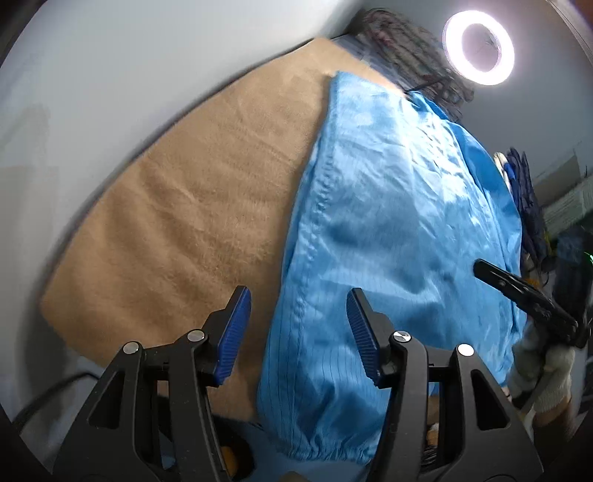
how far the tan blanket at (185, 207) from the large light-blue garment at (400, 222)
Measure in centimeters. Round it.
19
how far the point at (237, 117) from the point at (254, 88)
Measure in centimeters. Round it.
6
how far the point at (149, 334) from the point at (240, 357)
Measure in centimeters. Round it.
5
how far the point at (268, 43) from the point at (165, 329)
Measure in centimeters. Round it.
38
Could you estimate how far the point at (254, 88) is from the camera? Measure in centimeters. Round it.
22
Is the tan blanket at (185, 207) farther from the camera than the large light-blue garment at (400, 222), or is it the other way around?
large light-blue garment
